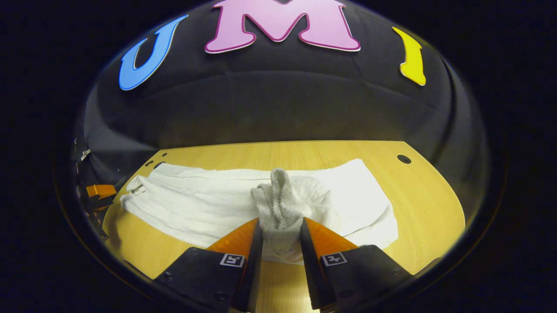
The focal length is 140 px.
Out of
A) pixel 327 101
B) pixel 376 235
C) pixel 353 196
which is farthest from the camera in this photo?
pixel 327 101

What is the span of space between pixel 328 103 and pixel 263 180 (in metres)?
0.284

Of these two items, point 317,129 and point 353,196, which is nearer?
point 353,196

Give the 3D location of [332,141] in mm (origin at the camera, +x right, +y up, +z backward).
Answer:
(180, 71, -443)

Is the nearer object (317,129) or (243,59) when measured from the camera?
(243,59)

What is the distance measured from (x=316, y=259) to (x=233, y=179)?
0.279 metres

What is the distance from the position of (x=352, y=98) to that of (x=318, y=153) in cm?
21.2

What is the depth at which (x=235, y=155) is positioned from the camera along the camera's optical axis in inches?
15.94

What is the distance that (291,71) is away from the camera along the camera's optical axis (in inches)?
10.58

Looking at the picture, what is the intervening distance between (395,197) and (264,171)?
0.335 metres

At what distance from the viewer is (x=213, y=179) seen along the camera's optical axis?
31.5cm

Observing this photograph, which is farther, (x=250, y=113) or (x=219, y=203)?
(x=250, y=113)

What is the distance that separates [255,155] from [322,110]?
9.52 inches

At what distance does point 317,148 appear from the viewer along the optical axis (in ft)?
1.359

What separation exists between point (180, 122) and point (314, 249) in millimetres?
518

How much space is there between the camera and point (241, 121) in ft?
1.260

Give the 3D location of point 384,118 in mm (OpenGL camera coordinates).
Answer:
(359, 159, -355)

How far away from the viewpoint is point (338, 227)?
17.6 centimetres

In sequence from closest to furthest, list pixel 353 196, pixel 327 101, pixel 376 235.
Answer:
1. pixel 376 235
2. pixel 353 196
3. pixel 327 101

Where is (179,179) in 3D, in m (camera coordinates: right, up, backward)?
(-0.281, -0.062, -0.318)

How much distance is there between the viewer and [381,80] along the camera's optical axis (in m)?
0.254

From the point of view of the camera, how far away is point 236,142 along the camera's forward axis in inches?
17.48

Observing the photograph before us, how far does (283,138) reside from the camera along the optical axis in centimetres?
43.3
